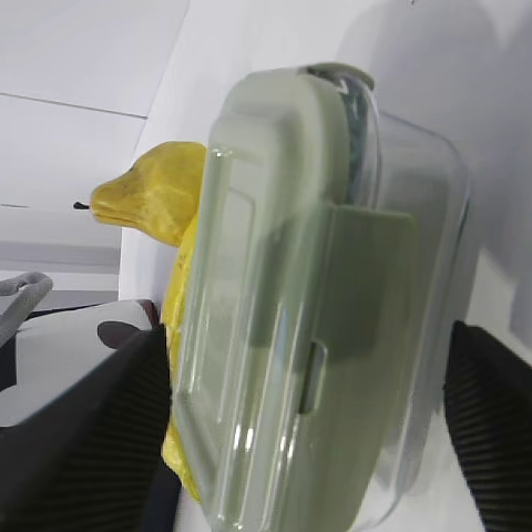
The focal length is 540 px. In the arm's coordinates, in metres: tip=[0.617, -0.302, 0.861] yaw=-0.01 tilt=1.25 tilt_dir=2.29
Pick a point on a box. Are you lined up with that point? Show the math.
Box: pixel (319, 311)
Where the gripper would land if lowered straight down: (490, 373)
Offset right in the image ≈ -0.002 m
Offset up in the image ≈ 0.012 m
Image right, in the arm's axes = (cos(yaw), sin(yaw)) = (cos(-0.01), sin(-0.01)) = (1.000, -0.010)
Image up, in the arm's axes = (-sin(yaw), cos(yaw)) = (0.010, 1.000)
Move = offset right × image right + offset up × image up = -0.002 × (1.000, -0.010) + 0.012 × (0.010, 1.000) = (-0.002, 0.012) m
Target = tip + move = (0.617, -0.302) + (-0.002, 0.012) = (0.615, -0.290) m
Length of the move = √((-0.002)² + 0.012²) = 0.012 m
Lined up (within 0.02 m)? 0.012 < 0.02, so yes
